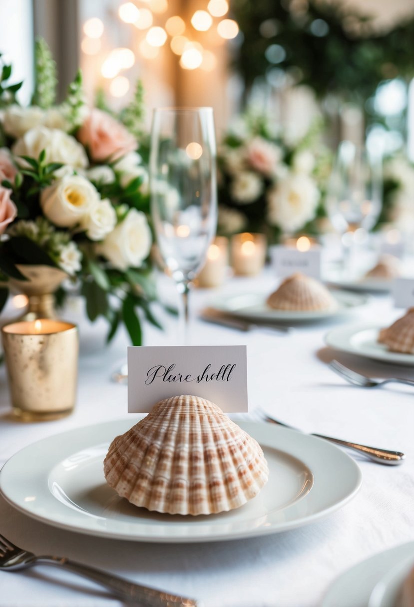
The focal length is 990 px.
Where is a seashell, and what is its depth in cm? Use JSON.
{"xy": [186, 459], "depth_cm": 65.8}
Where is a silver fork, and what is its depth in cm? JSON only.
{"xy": [354, 447], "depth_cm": 79.1}
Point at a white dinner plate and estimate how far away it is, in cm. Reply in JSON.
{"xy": [269, 314], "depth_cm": 121.9}
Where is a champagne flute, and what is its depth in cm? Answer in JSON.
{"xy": [184, 191], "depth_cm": 98.2}
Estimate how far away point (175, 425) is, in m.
0.675
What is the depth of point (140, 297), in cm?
109.7
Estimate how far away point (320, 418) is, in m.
0.875
